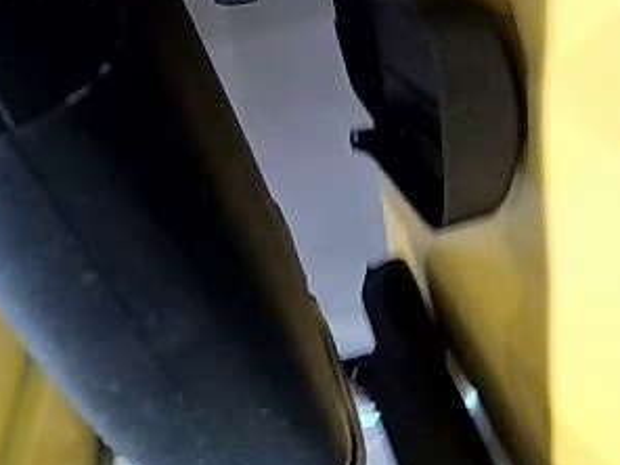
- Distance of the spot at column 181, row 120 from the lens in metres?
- The distance from the camera to the spot at column 181, row 120 comes out to 0.059 m.
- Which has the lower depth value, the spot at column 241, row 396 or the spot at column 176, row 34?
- Looking at the spot at column 241, row 396 and the spot at column 176, row 34, what sits nearer the lens is the spot at column 176, row 34.
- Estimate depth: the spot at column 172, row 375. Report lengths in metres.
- From the viewpoint of this photo, the spot at column 172, row 375 is 0.077 m away.
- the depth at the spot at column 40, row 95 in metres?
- The picture puts the spot at column 40, row 95 at a depth of 0.050 m.
